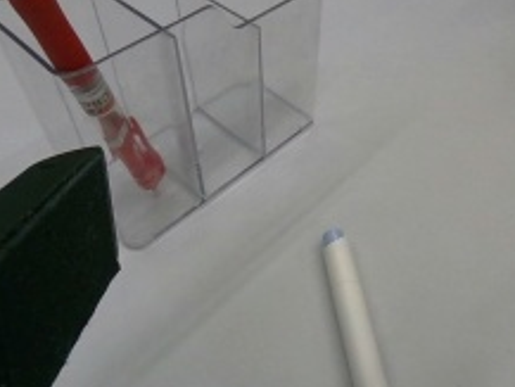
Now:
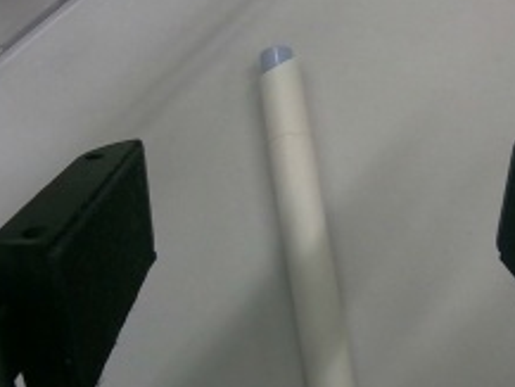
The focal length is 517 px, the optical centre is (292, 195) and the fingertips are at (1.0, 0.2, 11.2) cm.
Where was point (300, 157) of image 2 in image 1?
[355, 296]
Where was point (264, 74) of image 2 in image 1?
[326, 247]
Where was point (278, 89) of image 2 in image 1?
[336, 254]
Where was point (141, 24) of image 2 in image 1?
[242, 222]
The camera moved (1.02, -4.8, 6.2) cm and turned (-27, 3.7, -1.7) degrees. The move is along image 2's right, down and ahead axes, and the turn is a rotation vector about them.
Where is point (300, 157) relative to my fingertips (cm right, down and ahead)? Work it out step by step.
Same point in image 1: (355, 296)
Lens distortion: small
With the camera's turn undone = (355, 296) rotated by (27, -3.7, 1.7) degrees = (322, 49)
Shift in y = 49 − 157 = -108 px
Pixels from centre = 49 − 195 = -146 px
Depth = (focal length × move down − pixels from centre × move ahead) / shift = (517 × (-4.8) − (-146) × 6.2) / (-108) = (-2481.6 − (-905.2)) / (-108) = -1576.4 / (-108) = 14.6 cm
Right of the camera = (x − centre x) × depth / focal length = (300 − 292) × 14.6 / 517 = 0.2 cm
Down from the camera = (y − centre y) × depth / focal length = (157 − 195) × 14.6 / 517 = -1.1 cm
From the fingertips = (right, down, depth) − fingertips = (0.2, -1.1, 14.6) − (1.0, 0.2, 11.2) = (-0.8, -1.3, 3.4) cm
Between the fingers? no
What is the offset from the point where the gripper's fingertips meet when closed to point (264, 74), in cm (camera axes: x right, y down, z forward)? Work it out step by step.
Same point in image 1: (326, 247)
Lens distortion: small
With the camera's turn undone = (326, 247) rotated by (27, -3.7, 1.7) degrees = (295, -5)
Shift in y = -5 − 74 = -79 px
Pixels from centre = -5 − 195 = -200 px
Depth = (focal length × move down − pixels from centre × move ahead) / shift = (517 × (-4.8) − (-200) × 6.2) / (-79) = (-2481.6 − (-1240)) / (-79) = -1241.6 / (-79) = 15.7 cm
Right of the camera = (x − centre x) × depth / focal length = (264 − 292) × 15.7 / 517 = -0.9 cm
Down from the camera = (y − centre y) × depth / focal length = (74 − 195) × 15.7 / 517 = -3.7 cm
From the fingertips = (right, down, depth) − fingertips = (-0.9, -3.7, 15.7) − (1.0, 0.2, 11.2) = (-1.9, -3.9, 4.5) cm
Between the fingers? no
